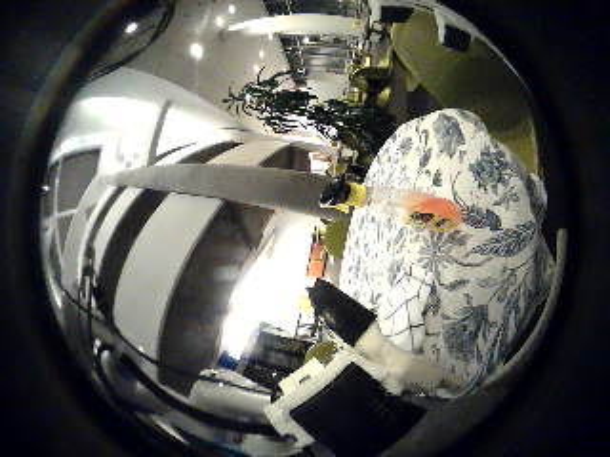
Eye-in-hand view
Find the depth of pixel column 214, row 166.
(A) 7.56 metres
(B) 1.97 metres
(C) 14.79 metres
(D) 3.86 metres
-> (B)
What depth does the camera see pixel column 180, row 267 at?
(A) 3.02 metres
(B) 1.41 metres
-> (B)
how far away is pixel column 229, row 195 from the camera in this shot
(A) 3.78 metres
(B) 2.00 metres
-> (B)
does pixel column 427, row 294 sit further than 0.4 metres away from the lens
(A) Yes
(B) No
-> (B)
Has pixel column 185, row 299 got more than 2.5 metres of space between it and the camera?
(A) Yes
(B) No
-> (B)
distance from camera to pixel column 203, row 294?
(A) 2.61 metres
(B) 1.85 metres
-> (B)
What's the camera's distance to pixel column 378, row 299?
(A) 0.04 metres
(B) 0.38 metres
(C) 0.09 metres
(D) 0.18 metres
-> (B)
